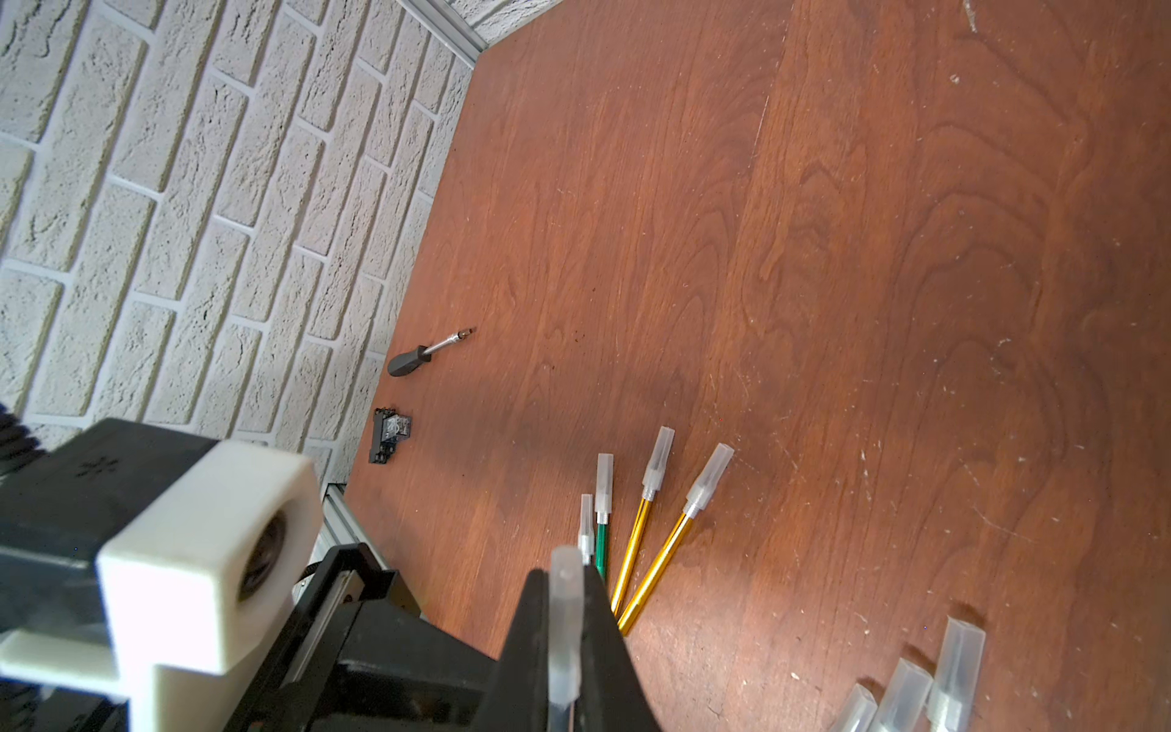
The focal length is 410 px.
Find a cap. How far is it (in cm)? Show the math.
Pixel: (701, 491)
Endpoints: (687, 515), (729, 447)
Apparent size = √((729 − 687)² + (515 − 447)²) = 80 px
Physical size ≈ 4.8 cm
Depth = focal length × physical size / apparent size = 410 × 4.8 / 80 = 24.6 cm
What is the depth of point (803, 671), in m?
0.208
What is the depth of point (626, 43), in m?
0.422
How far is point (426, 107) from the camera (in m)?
0.682
